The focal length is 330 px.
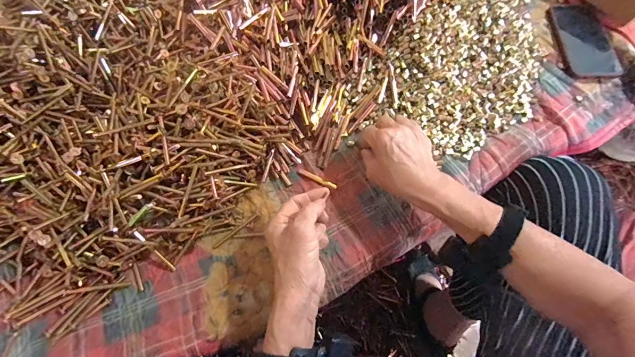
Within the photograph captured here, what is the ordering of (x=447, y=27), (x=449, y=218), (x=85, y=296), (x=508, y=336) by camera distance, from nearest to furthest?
(x=449, y=218) → (x=85, y=296) → (x=508, y=336) → (x=447, y=27)

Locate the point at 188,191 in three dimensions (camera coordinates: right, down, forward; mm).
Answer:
(-159, 16, 403)

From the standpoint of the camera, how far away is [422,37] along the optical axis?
482 mm

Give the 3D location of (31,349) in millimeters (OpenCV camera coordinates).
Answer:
(-320, 192, 367)

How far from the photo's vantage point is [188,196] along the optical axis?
0.41 m

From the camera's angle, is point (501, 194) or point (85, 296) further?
point (501, 194)

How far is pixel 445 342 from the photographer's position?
2.096ft

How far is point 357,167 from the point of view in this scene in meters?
0.46

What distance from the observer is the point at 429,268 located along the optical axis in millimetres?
753

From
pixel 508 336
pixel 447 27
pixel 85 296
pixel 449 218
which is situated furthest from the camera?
pixel 447 27

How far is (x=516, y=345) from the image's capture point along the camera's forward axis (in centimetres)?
42.6

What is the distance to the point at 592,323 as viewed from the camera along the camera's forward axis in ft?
0.96

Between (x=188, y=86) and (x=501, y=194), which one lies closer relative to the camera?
(x=188, y=86)

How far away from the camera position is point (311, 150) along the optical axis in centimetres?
47.4

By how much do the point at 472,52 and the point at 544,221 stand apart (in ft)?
0.88

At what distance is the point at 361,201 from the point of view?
442 mm

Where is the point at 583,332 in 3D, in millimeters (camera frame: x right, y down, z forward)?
(246, 143, 303)

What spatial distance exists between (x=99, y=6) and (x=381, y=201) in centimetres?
53.3

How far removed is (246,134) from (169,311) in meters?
0.24

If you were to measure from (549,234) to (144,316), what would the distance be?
0.45 m

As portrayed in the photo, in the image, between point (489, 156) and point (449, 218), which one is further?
point (489, 156)

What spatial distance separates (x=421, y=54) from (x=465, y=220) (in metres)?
0.26

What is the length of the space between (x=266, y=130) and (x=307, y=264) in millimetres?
198
